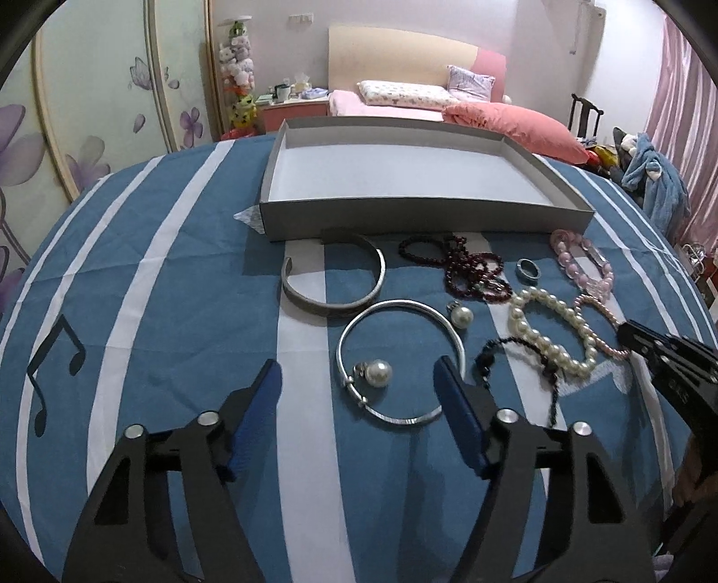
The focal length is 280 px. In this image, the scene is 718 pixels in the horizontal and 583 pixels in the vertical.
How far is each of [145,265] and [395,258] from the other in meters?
0.197

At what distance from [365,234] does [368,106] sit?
163.7cm

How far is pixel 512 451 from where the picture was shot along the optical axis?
0.182ft

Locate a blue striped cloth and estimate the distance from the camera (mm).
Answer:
[179,278], 168 mm

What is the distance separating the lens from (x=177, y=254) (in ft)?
0.601

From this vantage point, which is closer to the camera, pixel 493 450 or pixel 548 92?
pixel 493 450

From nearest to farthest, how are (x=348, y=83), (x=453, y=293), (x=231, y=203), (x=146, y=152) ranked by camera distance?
1. (x=453, y=293)
2. (x=231, y=203)
3. (x=146, y=152)
4. (x=348, y=83)

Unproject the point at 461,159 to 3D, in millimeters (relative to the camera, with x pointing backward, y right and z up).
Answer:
(-309, 131, 169)

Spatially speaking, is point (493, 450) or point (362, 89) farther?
point (362, 89)

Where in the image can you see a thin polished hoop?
(400, 354)

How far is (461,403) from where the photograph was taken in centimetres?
8.1

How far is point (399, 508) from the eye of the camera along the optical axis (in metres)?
0.093

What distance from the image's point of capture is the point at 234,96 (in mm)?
1480

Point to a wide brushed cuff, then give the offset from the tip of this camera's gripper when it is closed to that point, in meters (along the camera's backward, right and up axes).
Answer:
[331,309], offset (-0.024, -0.015, 0.025)

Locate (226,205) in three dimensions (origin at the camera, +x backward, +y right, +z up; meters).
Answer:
(-0.224, -0.120, 0.078)

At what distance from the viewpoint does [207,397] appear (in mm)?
120

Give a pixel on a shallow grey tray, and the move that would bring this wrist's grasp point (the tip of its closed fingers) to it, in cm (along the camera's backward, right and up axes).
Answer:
(404,179), offset (-12.9, 4.6, 14.6)

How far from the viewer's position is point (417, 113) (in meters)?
1.405

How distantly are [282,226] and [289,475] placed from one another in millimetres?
152

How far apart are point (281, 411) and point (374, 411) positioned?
0.145ft

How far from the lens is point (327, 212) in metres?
0.178
